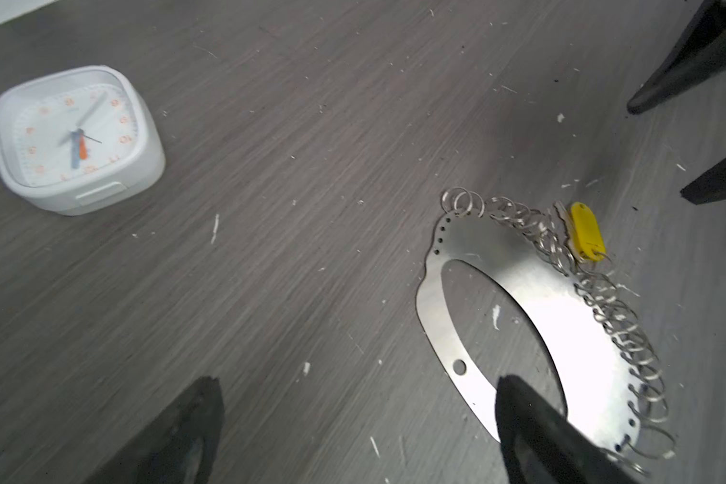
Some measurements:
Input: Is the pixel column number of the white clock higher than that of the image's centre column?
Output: No
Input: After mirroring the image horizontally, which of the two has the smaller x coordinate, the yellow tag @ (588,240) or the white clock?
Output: The yellow tag
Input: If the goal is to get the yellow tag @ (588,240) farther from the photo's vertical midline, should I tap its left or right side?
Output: Left
